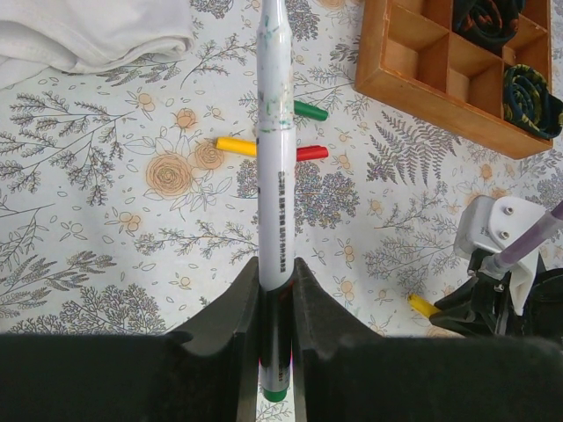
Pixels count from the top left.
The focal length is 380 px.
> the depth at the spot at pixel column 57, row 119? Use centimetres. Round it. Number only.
31
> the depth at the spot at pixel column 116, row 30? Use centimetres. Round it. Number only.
30
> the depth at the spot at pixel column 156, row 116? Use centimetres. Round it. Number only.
34
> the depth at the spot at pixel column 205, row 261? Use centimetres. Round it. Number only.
33
